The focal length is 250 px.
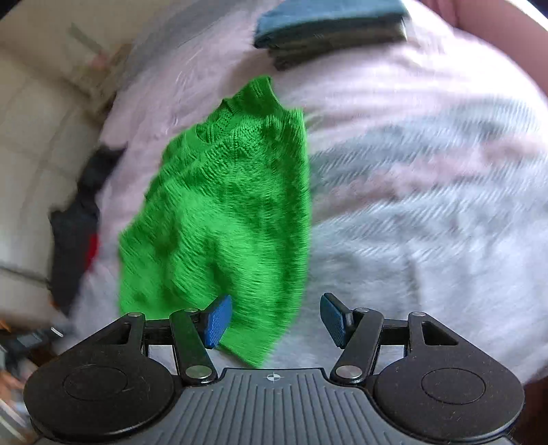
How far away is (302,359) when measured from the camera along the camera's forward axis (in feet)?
0.80

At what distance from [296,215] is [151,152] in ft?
1.64

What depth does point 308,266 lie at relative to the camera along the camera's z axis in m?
0.29

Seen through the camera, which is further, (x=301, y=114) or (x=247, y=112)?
(x=247, y=112)

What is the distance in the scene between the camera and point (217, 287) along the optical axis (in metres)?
0.30

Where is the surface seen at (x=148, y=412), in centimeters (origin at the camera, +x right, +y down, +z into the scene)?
(-2.6, 3.6, 3.9)

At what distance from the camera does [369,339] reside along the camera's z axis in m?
0.07

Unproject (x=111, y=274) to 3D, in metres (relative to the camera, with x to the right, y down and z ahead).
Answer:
(-0.348, 0.081, 0.471)

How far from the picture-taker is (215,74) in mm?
584

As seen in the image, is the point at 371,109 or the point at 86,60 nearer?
the point at 371,109

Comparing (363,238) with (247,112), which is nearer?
(363,238)

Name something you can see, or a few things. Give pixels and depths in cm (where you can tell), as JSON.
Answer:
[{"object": "cream padded headboard", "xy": [30, 144]}, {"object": "wrinkled pale pink sheet", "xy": [394, 89], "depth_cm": 30.4}]

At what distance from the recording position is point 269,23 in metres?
0.39

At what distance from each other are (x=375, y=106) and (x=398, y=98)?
39 mm

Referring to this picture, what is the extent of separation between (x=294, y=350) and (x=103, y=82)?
2310 millimetres

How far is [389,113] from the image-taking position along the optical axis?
0.29 metres

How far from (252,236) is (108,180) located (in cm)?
68.1

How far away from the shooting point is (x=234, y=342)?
0.27 metres
